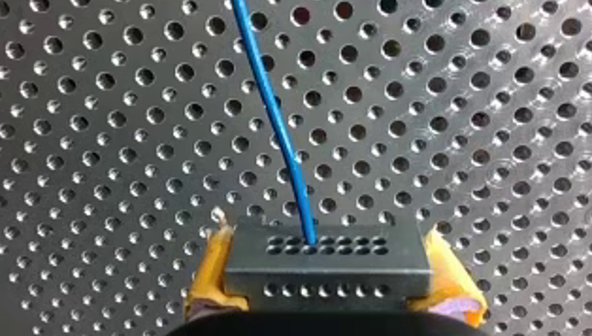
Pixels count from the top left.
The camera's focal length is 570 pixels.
range offset point (553, 331) behind point (347, 51)	5.7 centimeters
point (65, 195) to point (560, 63) dist	26.4 centimeters
sensor-to-point (560, 63) distance	26.0 centimeters
depth of point (447, 153)	28.5 centimeters
point (65, 195) distance to camera	31.8 centimeters
estimated depth of point (172, 155)	29.9 centimeters
